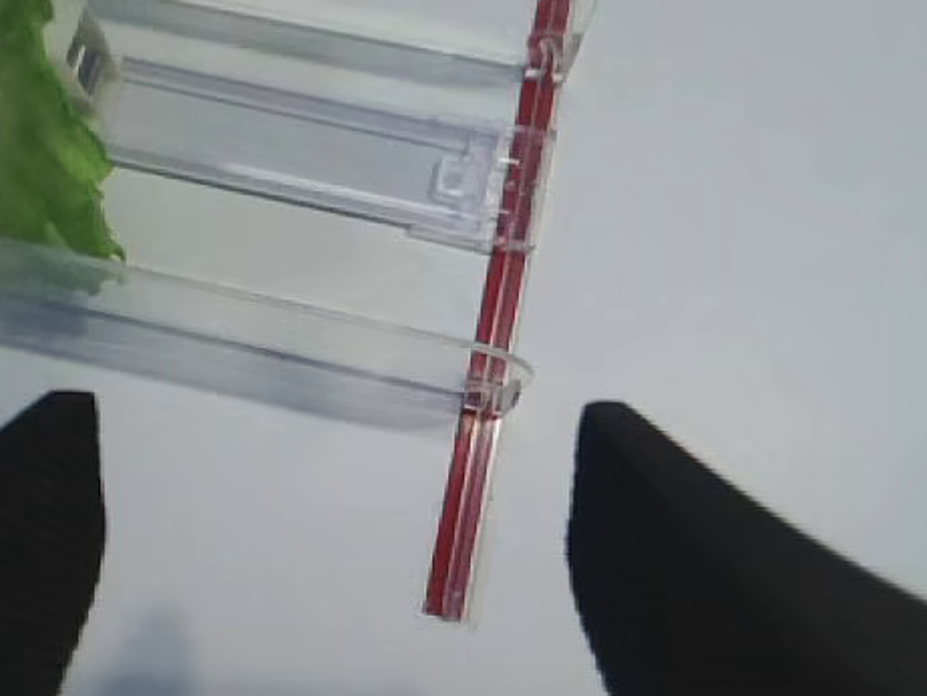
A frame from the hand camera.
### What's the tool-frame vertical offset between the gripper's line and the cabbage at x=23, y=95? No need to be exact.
19 mm up

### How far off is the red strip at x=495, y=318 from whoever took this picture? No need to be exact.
284 mm

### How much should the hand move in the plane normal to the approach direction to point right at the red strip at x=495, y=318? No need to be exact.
43 mm right, 56 mm down

